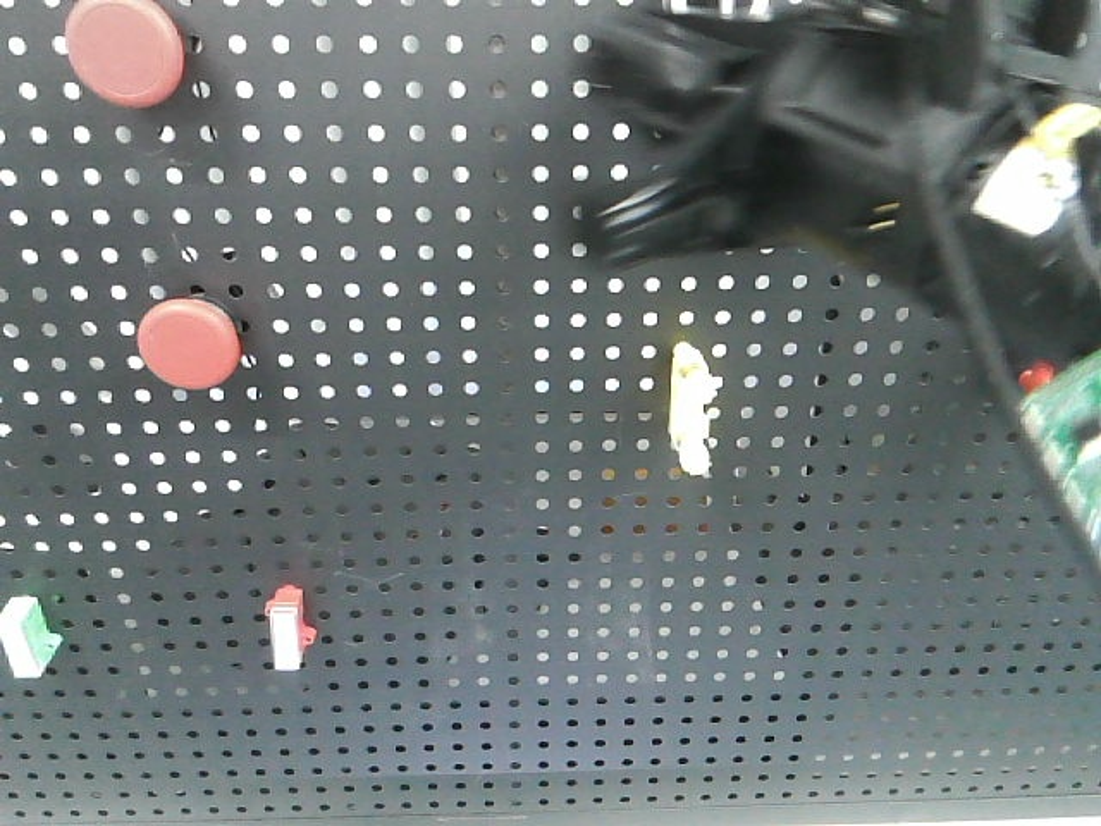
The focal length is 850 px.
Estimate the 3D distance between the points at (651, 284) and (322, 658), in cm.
26.0
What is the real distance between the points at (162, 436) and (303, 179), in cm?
13.8
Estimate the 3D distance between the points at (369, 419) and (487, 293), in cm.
8.0
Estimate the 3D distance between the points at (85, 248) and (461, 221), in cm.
15.3
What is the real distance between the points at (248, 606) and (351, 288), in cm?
18.1
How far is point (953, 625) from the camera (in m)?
0.45
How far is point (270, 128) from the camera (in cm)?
32.7
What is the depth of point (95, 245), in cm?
34.3
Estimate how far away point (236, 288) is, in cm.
35.2
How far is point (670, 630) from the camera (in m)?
0.44
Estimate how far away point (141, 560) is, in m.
0.41
